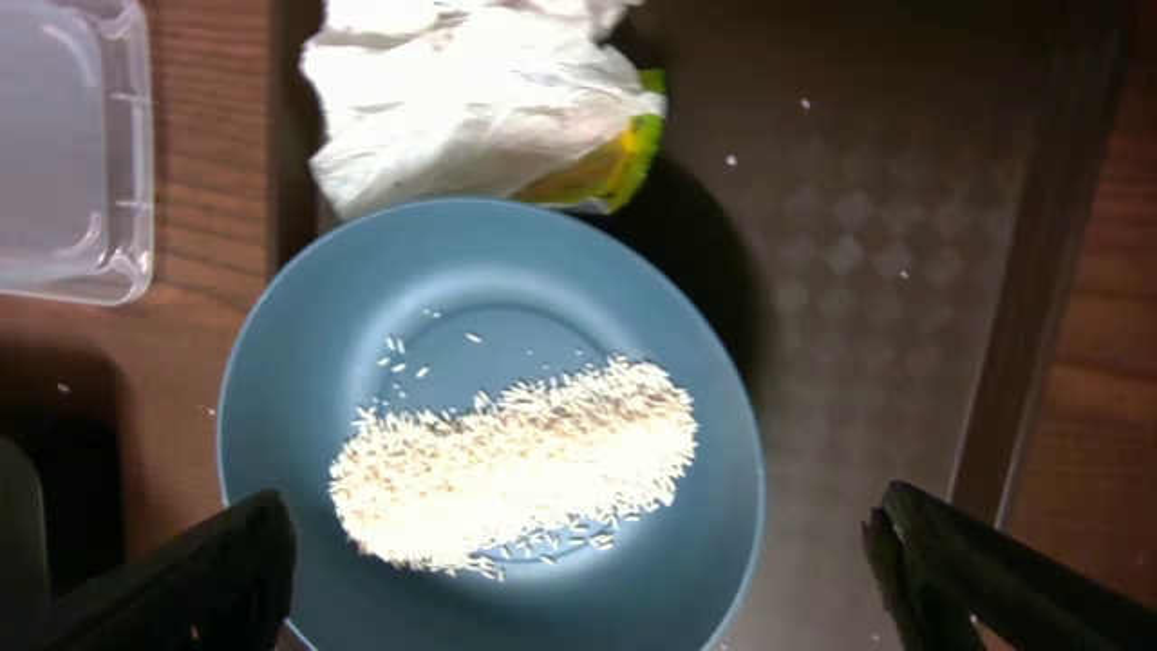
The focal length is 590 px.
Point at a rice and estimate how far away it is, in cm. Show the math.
Location: (568, 449)
Edges: (337, 513), (692, 437)
Size in the image = √((692 − 337)² + (513 − 437)²) = 363 px
Physical size ≈ 15.8 cm
Depth = focal length × physical size / size in the image = 590 × 15.8 / 363 = 25.7 cm
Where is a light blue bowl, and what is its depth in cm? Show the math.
Location: (447, 268)
Edges: (219, 424), (754, 424)
Size in the image = 754 − 219 = 535 px
Physical size ≈ 19.5 cm
Depth = focal length × physical size / size in the image = 590 × 19.5 / 535 = 21.5 cm
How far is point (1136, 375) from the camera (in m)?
0.217
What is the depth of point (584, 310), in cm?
23.5
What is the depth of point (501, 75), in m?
0.203
